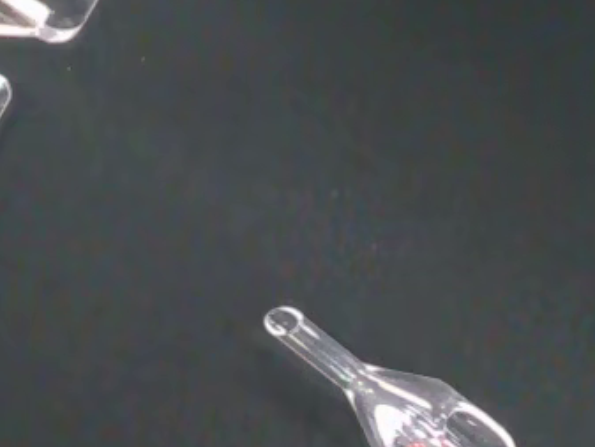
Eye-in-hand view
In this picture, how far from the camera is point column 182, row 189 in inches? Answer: 14.8 inches.
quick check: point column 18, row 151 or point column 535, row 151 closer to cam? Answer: Point column 18, row 151.
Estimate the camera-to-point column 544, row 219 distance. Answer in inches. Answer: 17.9 inches.
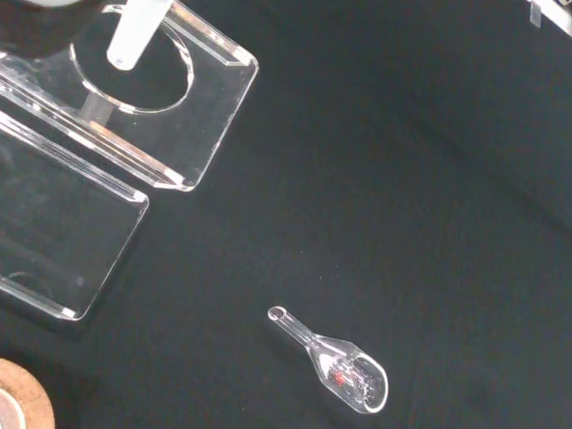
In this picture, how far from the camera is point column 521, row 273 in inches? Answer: 22.4 inches.
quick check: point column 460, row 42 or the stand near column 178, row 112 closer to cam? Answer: The stand near column 178, row 112.
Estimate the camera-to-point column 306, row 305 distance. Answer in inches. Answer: 17.0 inches.
